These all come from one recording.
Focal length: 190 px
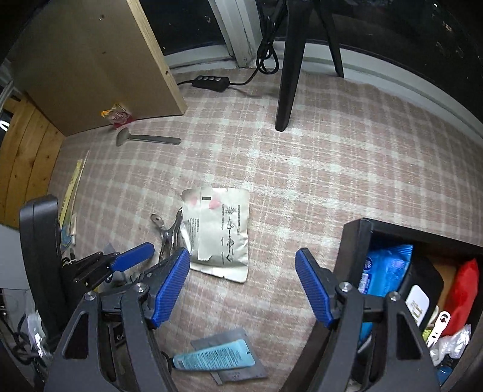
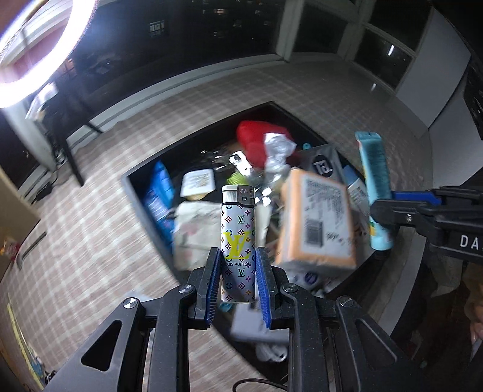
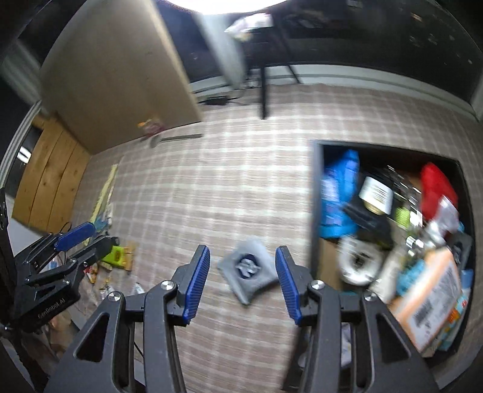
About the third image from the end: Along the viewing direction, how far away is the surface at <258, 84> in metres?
0.228
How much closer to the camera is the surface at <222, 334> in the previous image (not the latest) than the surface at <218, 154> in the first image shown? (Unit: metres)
0.062
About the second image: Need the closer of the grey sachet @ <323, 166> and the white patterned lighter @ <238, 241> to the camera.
white patterned lighter
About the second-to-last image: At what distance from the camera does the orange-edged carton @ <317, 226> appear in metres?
0.169
